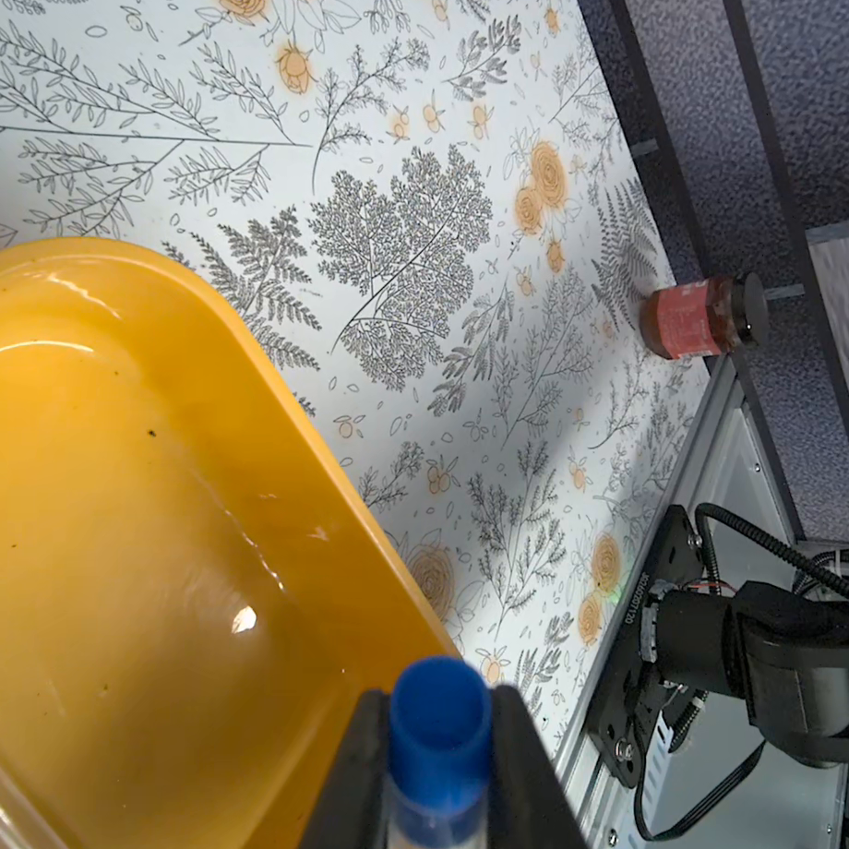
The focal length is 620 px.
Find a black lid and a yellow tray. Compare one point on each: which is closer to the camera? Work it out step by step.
Black lid: pixel (744, 289), depth ~ 46.6 cm
Yellow tray: pixel (36, 462), depth ~ 20.2 cm
Comparison: 20.2 < 46.6
Answer: yellow tray
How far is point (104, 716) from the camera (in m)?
0.208
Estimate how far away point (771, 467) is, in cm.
71.5
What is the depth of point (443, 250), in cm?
35.9
